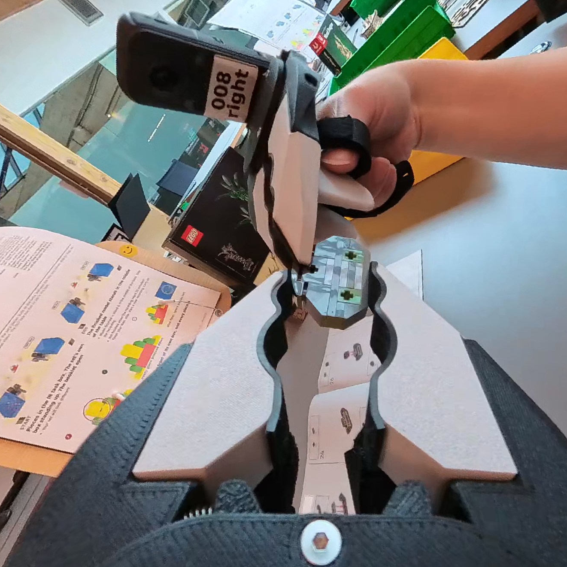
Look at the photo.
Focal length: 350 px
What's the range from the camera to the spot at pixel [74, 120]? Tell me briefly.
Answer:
Around 192.6 inches.
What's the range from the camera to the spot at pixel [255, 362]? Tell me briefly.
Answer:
Around 3.5 inches.
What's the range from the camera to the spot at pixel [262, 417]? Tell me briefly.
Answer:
Around 2.9 inches.
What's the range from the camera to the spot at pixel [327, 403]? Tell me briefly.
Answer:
Around 17.8 inches.
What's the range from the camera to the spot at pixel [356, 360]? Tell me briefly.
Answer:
Around 18.3 inches.
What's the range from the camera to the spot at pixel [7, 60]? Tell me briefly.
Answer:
Around 177.9 inches.
